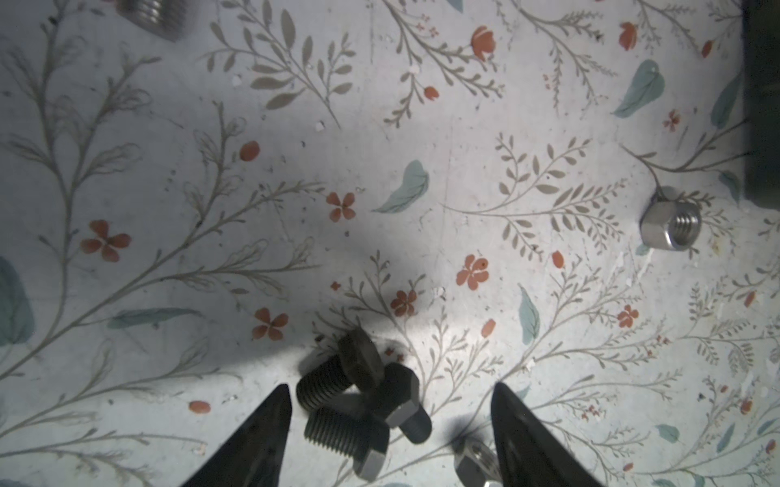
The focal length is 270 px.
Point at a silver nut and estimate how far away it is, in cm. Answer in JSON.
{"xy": [670, 227], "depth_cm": 13.9}
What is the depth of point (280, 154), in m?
0.105
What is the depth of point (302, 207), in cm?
11.0
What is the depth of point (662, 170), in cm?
14.8
